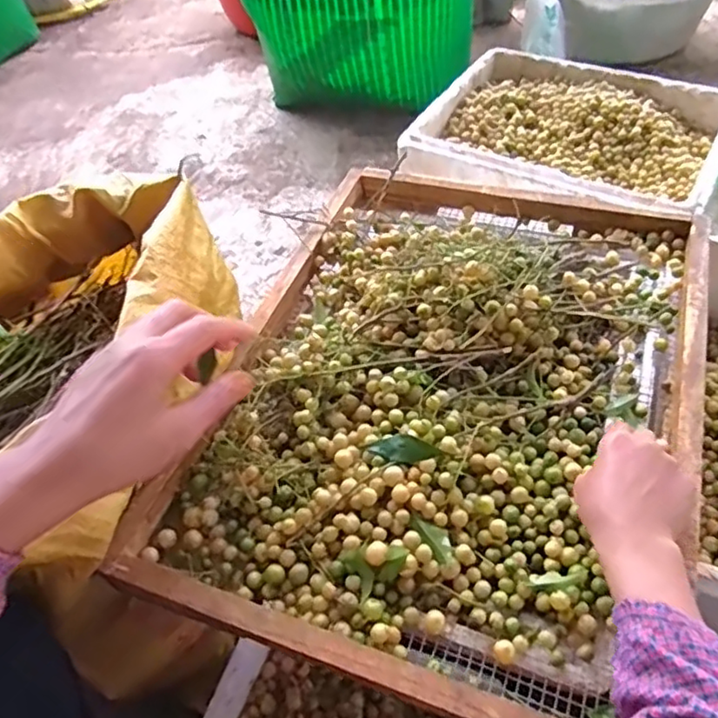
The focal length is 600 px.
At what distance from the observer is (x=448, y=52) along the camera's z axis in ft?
5.031

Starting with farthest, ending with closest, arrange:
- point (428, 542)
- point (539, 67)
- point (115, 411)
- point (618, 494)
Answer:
1. point (539, 67)
2. point (428, 542)
3. point (618, 494)
4. point (115, 411)

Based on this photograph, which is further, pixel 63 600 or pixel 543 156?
pixel 543 156

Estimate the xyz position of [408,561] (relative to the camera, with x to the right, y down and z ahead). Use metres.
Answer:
(0.041, 0.162, 0.485)

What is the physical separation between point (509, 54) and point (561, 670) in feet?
3.685

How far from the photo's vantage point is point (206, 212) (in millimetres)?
1483

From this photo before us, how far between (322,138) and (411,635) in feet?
4.673

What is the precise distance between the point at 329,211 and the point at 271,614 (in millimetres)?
493

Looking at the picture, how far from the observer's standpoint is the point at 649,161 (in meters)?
0.950

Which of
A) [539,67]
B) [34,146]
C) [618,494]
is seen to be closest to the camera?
[618,494]

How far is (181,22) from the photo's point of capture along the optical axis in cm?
237.5

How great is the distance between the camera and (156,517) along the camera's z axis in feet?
1.833

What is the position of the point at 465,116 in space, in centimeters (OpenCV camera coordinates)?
(19.5, -44.1, 105.6)

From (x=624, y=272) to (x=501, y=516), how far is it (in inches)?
13.54

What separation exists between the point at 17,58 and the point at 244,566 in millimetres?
2401

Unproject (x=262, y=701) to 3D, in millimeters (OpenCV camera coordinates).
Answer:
(-106, 390, 707)

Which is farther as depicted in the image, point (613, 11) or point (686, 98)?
point (613, 11)

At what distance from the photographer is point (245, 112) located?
5.737 ft

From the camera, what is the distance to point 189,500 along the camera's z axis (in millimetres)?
579

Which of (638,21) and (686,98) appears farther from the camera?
(638,21)

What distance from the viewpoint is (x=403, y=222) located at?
752mm

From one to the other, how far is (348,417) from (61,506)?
1.017ft

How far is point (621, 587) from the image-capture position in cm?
38.8
